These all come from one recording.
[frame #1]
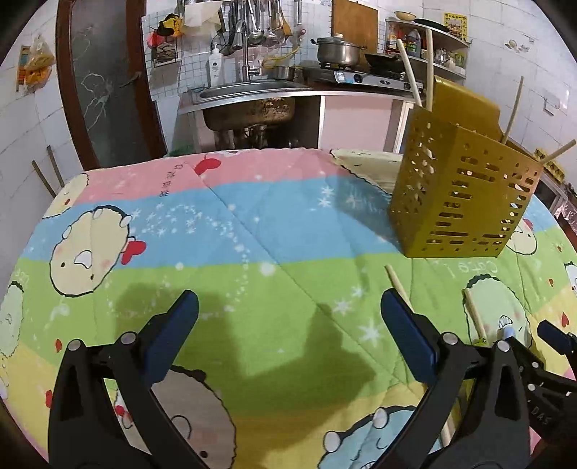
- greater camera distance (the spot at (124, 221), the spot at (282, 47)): the spot at (282, 47)
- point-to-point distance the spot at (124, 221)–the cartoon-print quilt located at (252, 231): 16.5 cm
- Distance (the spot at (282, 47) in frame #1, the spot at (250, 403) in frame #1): 154.8 cm
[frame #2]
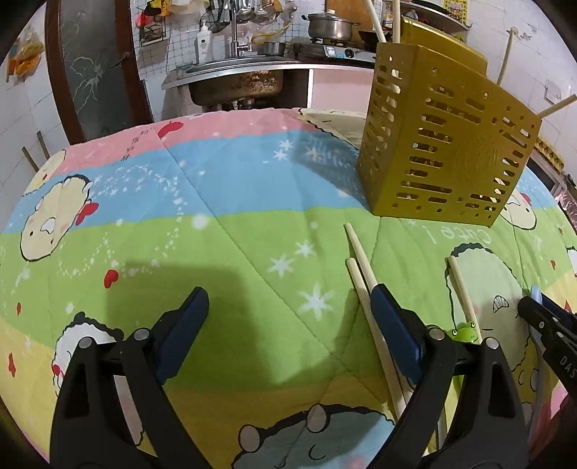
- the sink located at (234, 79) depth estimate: 74.8 cm
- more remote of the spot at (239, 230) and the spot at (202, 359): the spot at (239, 230)
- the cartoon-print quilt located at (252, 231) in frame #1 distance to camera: 20.6 cm
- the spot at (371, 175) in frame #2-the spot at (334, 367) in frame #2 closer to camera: the spot at (334, 367) in frame #2
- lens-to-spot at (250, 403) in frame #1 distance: 10.6 cm
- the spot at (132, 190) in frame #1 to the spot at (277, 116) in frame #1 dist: 83.5 cm
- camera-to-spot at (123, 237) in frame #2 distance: 13.9 cm
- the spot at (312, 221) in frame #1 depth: 21.6 cm
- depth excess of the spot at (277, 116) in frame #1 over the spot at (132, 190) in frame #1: 67.3 cm
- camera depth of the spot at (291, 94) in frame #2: 97.9 cm
